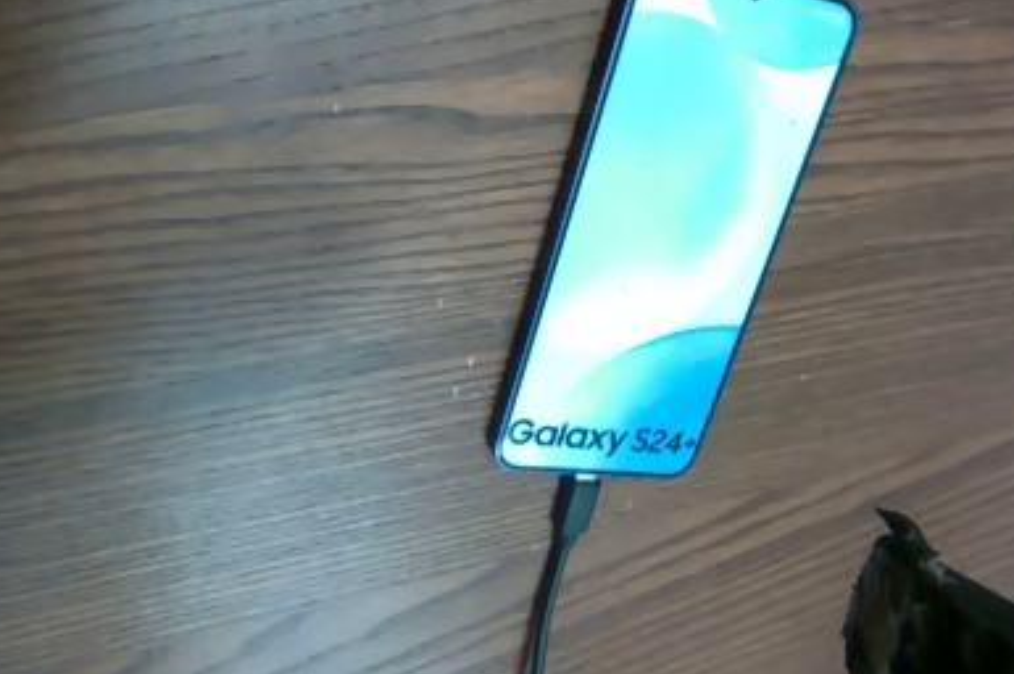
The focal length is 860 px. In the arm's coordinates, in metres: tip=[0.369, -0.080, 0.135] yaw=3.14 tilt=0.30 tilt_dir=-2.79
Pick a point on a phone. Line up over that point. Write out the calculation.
Phone: pixel (728, 46)
Going straight down, the gripper lands at: (226, 233)
Offset right in the picture ≈ 0.139 m
Offset up in the picture ≈ 0.046 m
Picture right, in the arm's axes = (cos(yaw), sin(yaw)) = (cos(3.14), sin(3.14)) = (-1.000, 0.002)
Picture up, in the arm's axes = (-sin(yaw), cos(yaw)) = (-0.002, -1.000)
Move = offset right * picture right + offset up * picture up = 0.139 * (-1.000, 0.002) + 0.046 * (-0.002, -1.000) = (-0.139, -0.046) m
New position = tip + move = (0.369, -0.080) + (-0.139, -0.046) = (0.230, -0.126) m
Distance to move = sqrt((-0.139)^2 + (-0.046)^2) = 0.146 m
Lined up already (within 0.02 m)? 0.146 >= 0.02, so no
